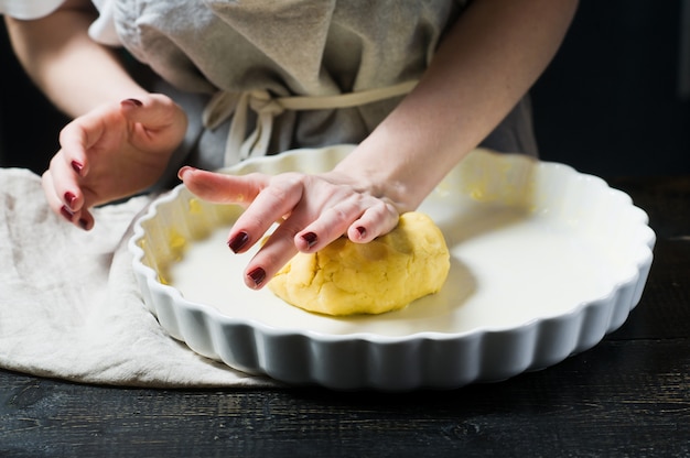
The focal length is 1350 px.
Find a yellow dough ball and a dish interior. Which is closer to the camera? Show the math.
Yellow dough ball: pixel (367, 271), depth ~ 70.6 cm
Dish interior: pixel (483, 229), depth ~ 81.8 cm
Compare the depths: 70.6 < 81.8
Closer: yellow dough ball
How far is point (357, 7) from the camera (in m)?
0.804
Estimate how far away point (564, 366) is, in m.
0.689
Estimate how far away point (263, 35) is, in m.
0.804
